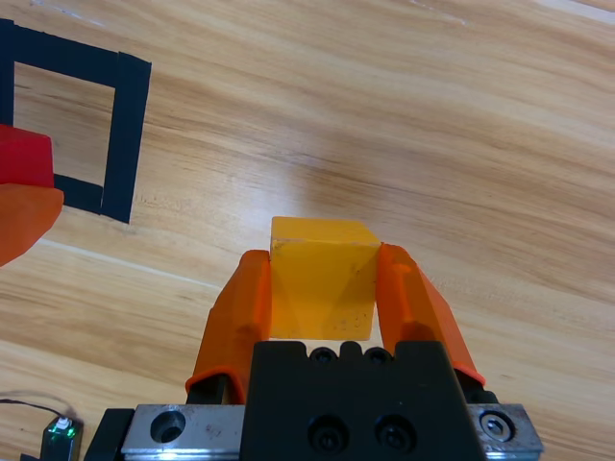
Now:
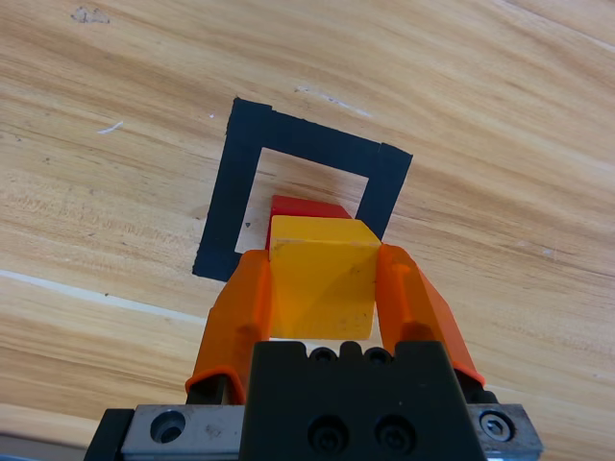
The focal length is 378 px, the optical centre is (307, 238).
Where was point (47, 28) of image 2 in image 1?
out of view
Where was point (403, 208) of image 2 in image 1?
[153, 117]
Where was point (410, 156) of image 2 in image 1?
[149, 64]
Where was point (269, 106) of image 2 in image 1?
[11, 20]
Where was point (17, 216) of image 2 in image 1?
out of view
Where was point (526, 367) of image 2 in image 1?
hidden
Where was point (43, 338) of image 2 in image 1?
out of view
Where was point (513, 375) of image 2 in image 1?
hidden
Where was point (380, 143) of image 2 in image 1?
[117, 52]
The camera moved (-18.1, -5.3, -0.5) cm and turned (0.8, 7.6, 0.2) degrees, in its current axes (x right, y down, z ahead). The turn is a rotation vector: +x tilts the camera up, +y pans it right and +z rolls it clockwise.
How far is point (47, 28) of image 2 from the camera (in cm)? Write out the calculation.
In image 1: out of view, so can't triangulate
Estimated depth ≈ 18.3 cm
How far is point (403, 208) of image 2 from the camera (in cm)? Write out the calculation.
In image 1: (153, 117)
Lens distortion: small
With the camera's turn undone = (153, 117) rotated by (-0.8, -7.6, -0.2) degrees = (91, 116)
Shift in x = 91 − 403 = -312 px
Pixels from centre = 91 − 307 = -216 px
Depth = (focal length × move right − pixels from centre × move ahead) / shift = (378 × (-18.1) − (-216) × (-0.5)) / (-312) = (-6841.8 − 108) / (-312) = -6949.8 / (-312) = 22.3 cm
